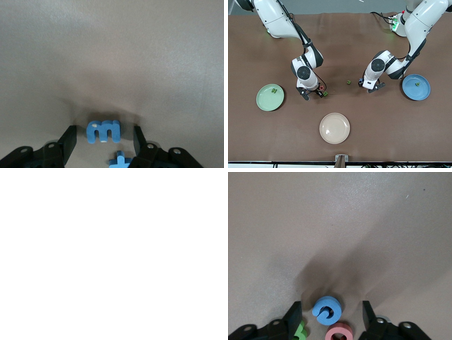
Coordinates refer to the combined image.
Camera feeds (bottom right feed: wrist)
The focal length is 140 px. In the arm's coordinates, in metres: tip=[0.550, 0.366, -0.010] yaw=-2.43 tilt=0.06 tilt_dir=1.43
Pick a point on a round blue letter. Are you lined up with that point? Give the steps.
Round blue letter: pixel (327, 310)
Where the gripper would land: (332, 306)
Error right in the picture ~ -0.004 m
Error up in the picture ~ -0.002 m
Picture right, in the arm's axes = (cos(yaw), sin(yaw)) = (cos(-2.43), sin(-2.43)) = (-0.757, -0.653)
Picture up, in the arm's axes = (-sin(yaw), cos(yaw)) = (0.653, -0.757)
Move = error right * picture right + error up * picture up = -0.004 * (-0.757, -0.653) + (-0.002) * (0.653, -0.757) = (0.002, 0.004) m
Goal = tip + move = (0.550, 0.366) + (0.002, 0.004) = (0.552, 0.370) m
Distance to move = sqrt(0.002**2 + 0.004**2) = 0.004 m
Lined up (within 0.02 m)? 0.004 < 0.02, so yes
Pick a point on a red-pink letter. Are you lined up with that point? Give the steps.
Red-pink letter: pixel (339, 332)
Where the gripper would land: (332, 306)
Error right in the picture ~ 0.008 m
Error up in the picture ~ -0.028 m
Picture right, in the arm's axes = (cos(yaw), sin(yaw)) = (cos(-2.43), sin(-2.43)) = (-0.757, -0.653)
Picture up, in the arm's axes = (-sin(yaw), cos(yaw)) = (0.653, -0.757)
Move = error right * picture right + error up * picture up = 0.008 * (-0.757, -0.653) + (-0.028) * (0.653, -0.757) = (-0.024, 0.016) m
Goal = tip + move = (0.550, 0.366) + (-0.024, 0.016) = (0.526, 0.382) m
Distance to move = sqrt((-0.024)**2 + 0.016**2) = 0.029 m
Lined up (within 0.02 m)? 0.029 >= 0.02, so no
